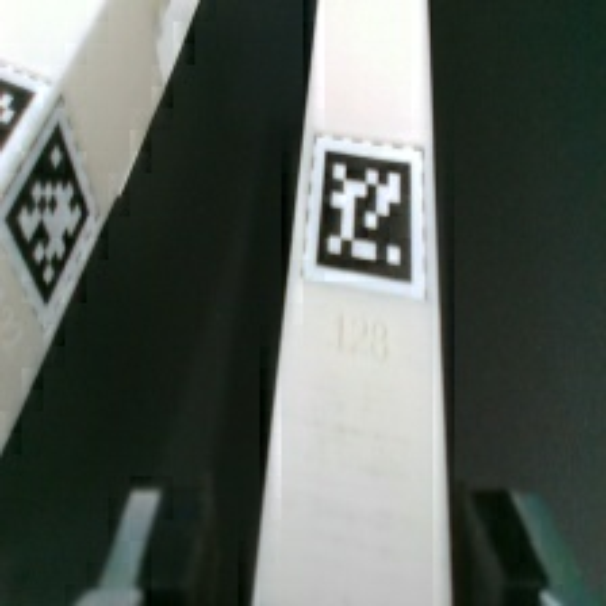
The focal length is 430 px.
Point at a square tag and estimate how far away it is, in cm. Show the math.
Location: (363, 217)
Edges: (308, 211), (424, 221)
Size in the image = √((424 - 308)² + (221 - 211)²) = 116 px
Real size ≈ 2.5 cm
Depth = focal length · real size / size in the image = 430 · 2.5 / 116 = 9.3 cm
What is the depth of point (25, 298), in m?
0.11
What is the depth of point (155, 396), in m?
0.11
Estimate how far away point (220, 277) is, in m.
0.13
